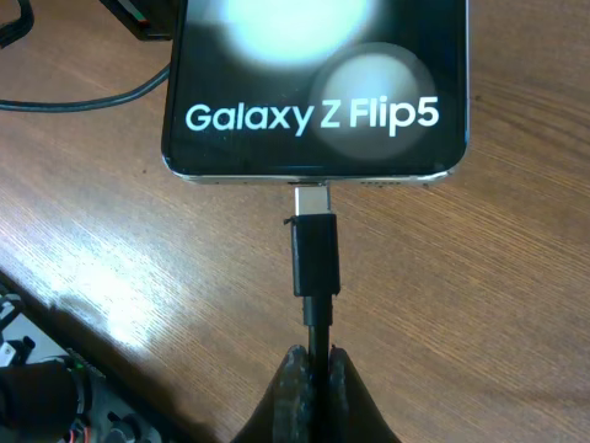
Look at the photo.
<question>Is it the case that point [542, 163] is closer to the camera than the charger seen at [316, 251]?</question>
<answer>No.</answer>
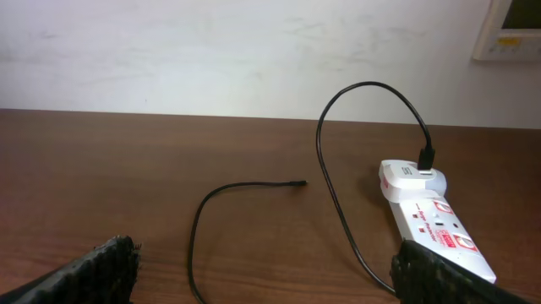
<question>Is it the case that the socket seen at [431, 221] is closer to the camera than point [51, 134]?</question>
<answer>Yes.</answer>
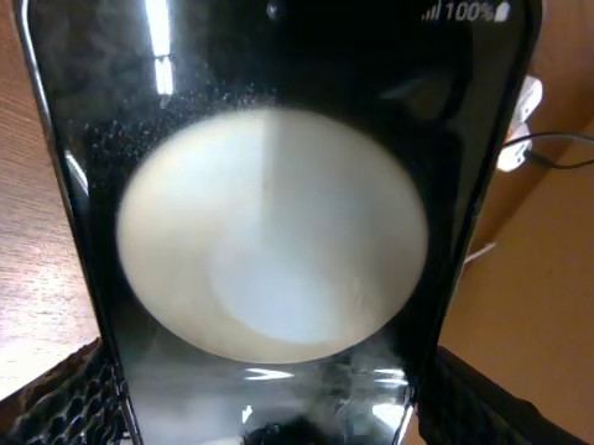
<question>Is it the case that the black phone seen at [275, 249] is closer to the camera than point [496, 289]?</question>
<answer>Yes.</answer>
